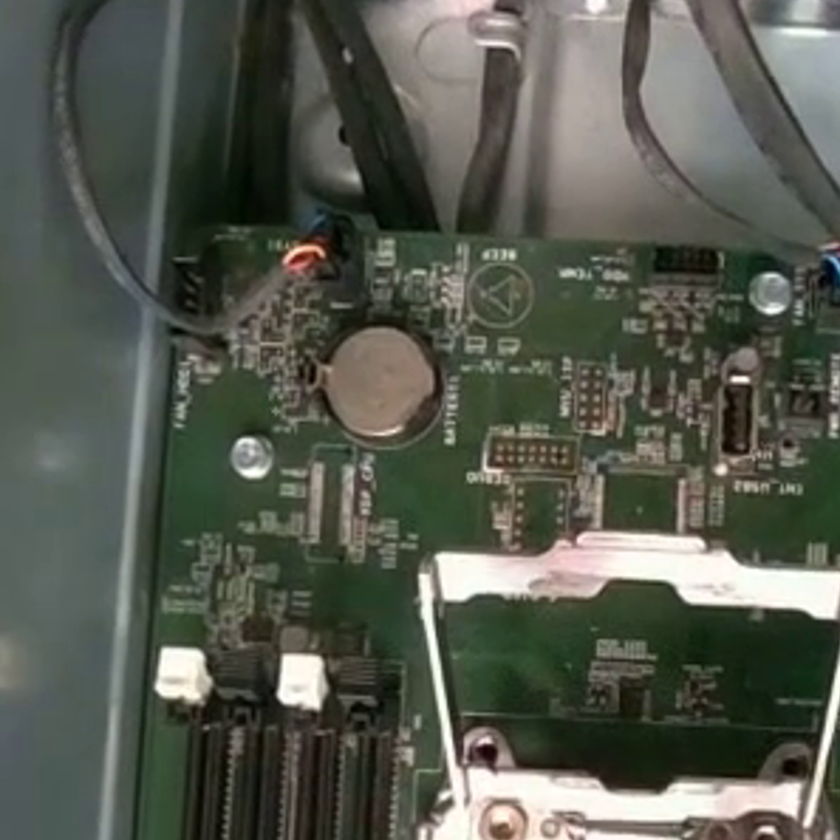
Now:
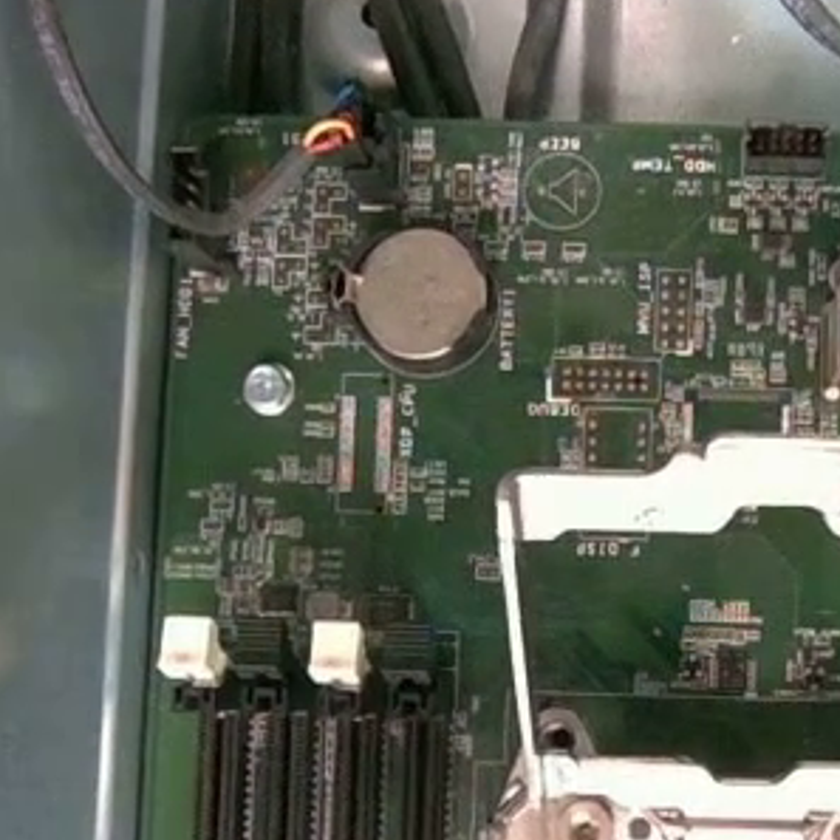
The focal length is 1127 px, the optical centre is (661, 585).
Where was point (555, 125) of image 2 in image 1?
[496, 239]
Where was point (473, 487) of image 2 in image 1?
[420, 542]
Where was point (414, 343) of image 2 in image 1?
[372, 422]
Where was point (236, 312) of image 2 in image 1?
[226, 391]
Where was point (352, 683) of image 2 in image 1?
[313, 705]
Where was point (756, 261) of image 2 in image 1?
[661, 357]
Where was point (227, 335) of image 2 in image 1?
[218, 410]
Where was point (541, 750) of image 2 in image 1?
[467, 764]
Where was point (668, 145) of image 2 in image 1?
[590, 257]
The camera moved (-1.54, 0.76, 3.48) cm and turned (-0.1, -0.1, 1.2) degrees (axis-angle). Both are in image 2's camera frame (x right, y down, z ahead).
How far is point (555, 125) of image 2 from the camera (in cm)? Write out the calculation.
Match in image 1: (496, 239)
Lens distortion: small
Corrected for the turn = (496, 239) rotated by (0.1, 0.1, -1.2) degrees = (491, 240)
Disparity in y = 240 - 125 = 115 px
Pixels from centre = 240 - 585 = -345 px
Depth = (focal length * move down - pixels from centre * move ahead) / disparity = (1127 * 0.76 - (-345) * 3.48) / 115 = (856.52 - (-1200.6)) / 115 = 2057.12 / 115 = 17.9 cm
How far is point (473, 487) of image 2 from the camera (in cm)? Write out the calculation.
Match in image 1: (420, 542)
Lens distortion: small
Corrected for the turn = (420, 542) rotated by (0.1, 0.1, -1.2) degrees = (421, 545)
Disparity in y = 545 - 487 = 58 px
Pixels from centre = 545 - 585 = -40 px
Depth = (focal length * move down - pixels from centre * move ahead) / disparity = (1127 * 0.76 - (-40) * 3.48) / 58 = (856.52 - (-139.2)) / 58 = 995.72 / 58 = 17.2 cm
